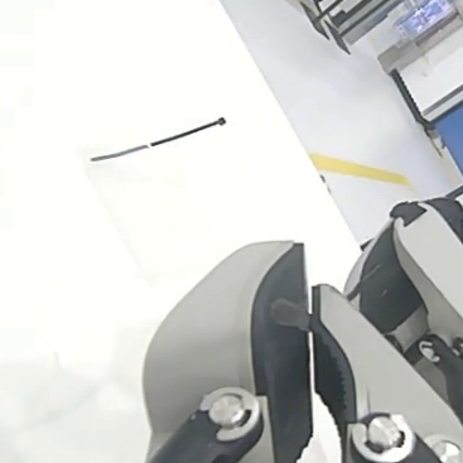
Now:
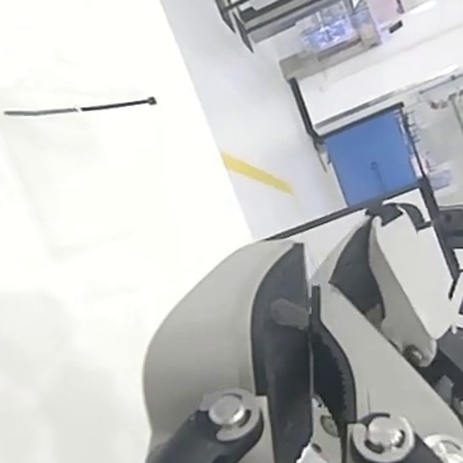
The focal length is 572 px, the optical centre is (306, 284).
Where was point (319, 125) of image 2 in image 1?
[427, 111]
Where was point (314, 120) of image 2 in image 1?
[421, 107]
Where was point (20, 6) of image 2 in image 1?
[98, 65]
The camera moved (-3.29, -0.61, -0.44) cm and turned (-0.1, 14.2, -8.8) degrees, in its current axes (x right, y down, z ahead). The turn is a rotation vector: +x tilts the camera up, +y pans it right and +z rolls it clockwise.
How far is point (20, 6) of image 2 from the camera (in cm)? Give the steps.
Match in image 1: (98, 65)
Lens distortion: small
Without the rotation = (98, 65) rotated by (0.1, -14.2, 8.8) degrees = (-39, -9)
Disparity in x = -39 - 20 = -59 px
Pixels from centre = -39 - 306 = -345 px
Depth = (focal length * move right - pixels from centre * move ahead) / disparity = (572 * (-3.29) - (-345) * (-0.44)) / (-59) = (-1881.88 - 151.8) / (-59) = -2033.68 / (-59) = 34.5 cm
